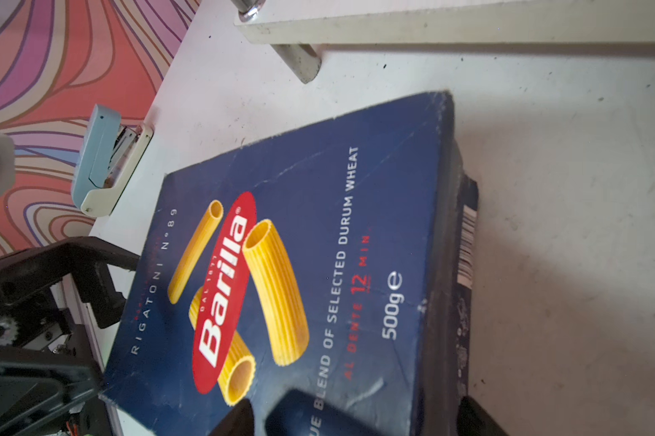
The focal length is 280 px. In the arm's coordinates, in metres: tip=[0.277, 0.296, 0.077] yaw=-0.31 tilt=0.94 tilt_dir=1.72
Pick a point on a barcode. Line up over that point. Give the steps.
Barcode: pixel (469, 215)
Where the gripper would land: (347, 413)
Error right in the image ≈ 0.042 m
Error up in the image ≈ 0.075 m
Image right, in the arm's axes = (cos(yaw), sin(yaw)) = (cos(-0.31), sin(-0.31)) = (0.952, -0.305)
Image up, in the arm's axes = (-sin(yaw), cos(yaw)) = (0.305, 0.952)
Move = error right · image right + error up · image up = 0.042 · (0.952, -0.305) + 0.075 · (0.305, 0.952) = (0.063, 0.059) m
Goal = tip + move = (0.277, 0.296) + (0.063, 0.059) = (0.340, 0.355) m
Length of the move = √(0.063² + 0.059²) = 0.086 m
Lined up before the move (within 0.02 m)? 0.086 ≥ 0.02, so no
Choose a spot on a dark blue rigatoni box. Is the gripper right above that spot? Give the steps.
Dark blue rigatoni box: pixel (362, 190)
Where the gripper would land: (347, 413)
Error right in the image ≈ 0.014 m
Error up in the image ≈ 0.068 m
Image right, in the arm's axes = (cos(yaw), sin(yaw)) = (cos(-0.31), sin(-0.31)) = (0.952, -0.305)
Image up, in the arm's axes = (-sin(yaw), cos(yaw)) = (0.305, 0.952)
Move = error right · image right + error up · image up = 0.014 · (0.952, -0.305) + 0.068 · (0.305, 0.952) = (0.034, 0.060) m
Goal = tip + move = (0.277, 0.296) + (0.034, 0.060) = (0.311, 0.356) m
Length of the move = √(0.034² + 0.060²) = 0.069 m
Lined up (within 0.02 m)? 0.069 ≥ 0.02, so no
